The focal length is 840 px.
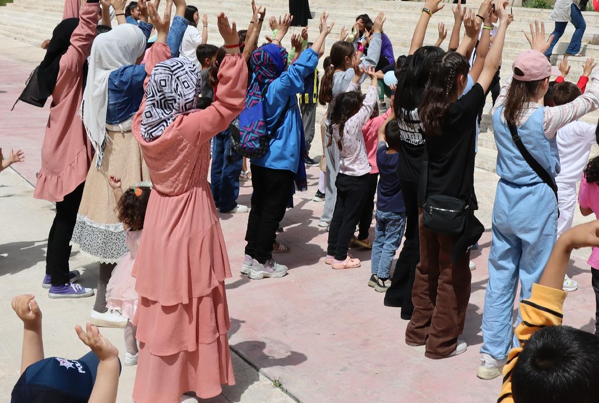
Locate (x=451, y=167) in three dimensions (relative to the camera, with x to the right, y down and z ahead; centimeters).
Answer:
(85, -19, 464)

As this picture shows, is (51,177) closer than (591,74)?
No

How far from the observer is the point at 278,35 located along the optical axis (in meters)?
6.11

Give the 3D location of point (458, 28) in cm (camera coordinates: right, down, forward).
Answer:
(100, -109, 518)

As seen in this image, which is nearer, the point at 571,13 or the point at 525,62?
the point at 525,62

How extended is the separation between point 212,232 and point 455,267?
146 centimetres

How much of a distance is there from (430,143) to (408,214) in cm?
98

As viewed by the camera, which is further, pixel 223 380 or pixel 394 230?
pixel 394 230

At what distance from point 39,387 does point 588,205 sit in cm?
296

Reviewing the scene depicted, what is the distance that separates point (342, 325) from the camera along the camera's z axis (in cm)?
541

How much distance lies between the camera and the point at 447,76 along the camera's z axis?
14.5 ft

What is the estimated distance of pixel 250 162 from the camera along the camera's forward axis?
20.8 ft

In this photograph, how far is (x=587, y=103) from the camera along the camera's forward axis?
429 centimetres

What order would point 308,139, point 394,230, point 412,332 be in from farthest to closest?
point 308,139 → point 394,230 → point 412,332

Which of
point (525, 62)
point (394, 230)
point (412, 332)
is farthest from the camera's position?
point (394, 230)

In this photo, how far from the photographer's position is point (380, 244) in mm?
6045

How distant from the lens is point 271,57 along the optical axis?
6.36m

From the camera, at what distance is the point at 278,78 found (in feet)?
19.5

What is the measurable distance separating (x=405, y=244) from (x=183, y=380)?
1.97 metres

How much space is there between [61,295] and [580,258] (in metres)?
3.95

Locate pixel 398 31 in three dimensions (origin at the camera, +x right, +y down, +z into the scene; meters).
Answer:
(1.88, -3.24, 15.73)

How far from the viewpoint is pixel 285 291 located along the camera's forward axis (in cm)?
602

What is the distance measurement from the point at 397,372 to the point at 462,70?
171cm
